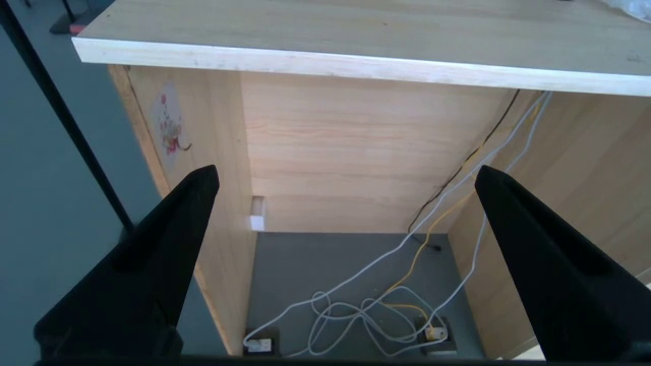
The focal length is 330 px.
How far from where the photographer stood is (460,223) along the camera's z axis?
122.8cm

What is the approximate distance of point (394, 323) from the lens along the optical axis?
1.103m

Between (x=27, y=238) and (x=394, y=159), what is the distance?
127.1cm

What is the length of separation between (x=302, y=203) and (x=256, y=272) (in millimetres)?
284

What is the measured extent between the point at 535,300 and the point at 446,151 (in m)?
0.975

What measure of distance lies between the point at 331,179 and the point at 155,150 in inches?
29.14

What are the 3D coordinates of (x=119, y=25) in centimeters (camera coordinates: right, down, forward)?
(-15.9, -12.9, 25.9)

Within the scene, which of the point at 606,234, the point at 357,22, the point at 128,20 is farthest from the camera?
the point at 606,234

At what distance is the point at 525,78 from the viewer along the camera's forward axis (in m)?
0.274

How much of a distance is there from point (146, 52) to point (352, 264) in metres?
1.051

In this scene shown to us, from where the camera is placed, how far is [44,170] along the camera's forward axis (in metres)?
1.283

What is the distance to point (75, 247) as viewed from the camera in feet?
3.946

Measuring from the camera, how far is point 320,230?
1264 millimetres

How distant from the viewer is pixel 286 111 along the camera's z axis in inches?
34.25

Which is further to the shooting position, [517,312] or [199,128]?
[517,312]

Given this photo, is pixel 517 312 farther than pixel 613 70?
Yes

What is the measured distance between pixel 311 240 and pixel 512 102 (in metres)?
0.772

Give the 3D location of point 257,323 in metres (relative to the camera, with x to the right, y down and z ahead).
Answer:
(-0.218, 0.403, 1.069)

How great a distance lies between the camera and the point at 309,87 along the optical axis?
0.826 meters

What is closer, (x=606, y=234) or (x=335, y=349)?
(x=606, y=234)

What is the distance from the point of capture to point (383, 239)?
128.4cm

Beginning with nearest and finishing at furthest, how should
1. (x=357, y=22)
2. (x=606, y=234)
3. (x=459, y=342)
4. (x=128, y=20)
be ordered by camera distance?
(x=128, y=20), (x=357, y=22), (x=606, y=234), (x=459, y=342)

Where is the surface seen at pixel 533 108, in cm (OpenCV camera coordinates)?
(51.1, -21.5, 85.4)
